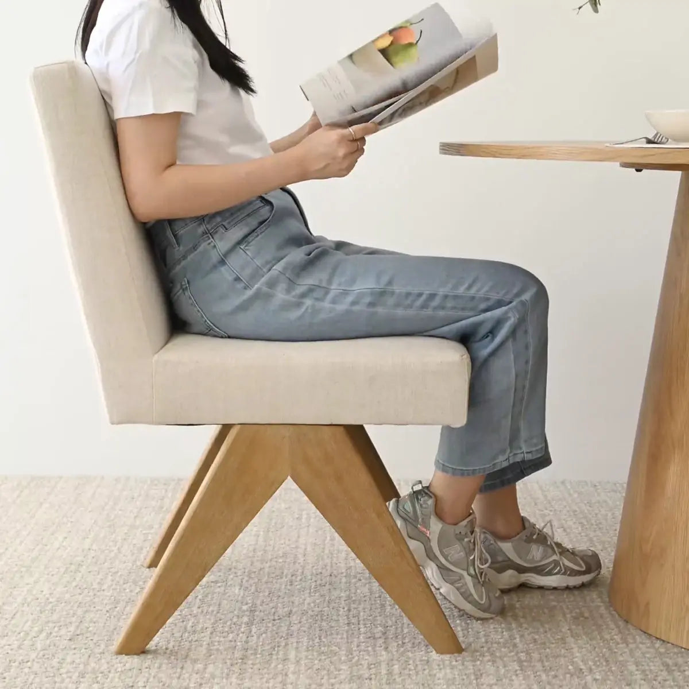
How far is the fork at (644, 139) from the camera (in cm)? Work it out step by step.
Edge pixels: (613, 144), (667, 143)
True size ≈ 7.8 cm
Size in the image = √((667 - 613)² + (144 - 143)²) = 54 px
Focal length ≈ 1790 px
Distance from the camera = focal length · true size / size in the image = 1790 · 7.8 / 54 = 258.6 cm
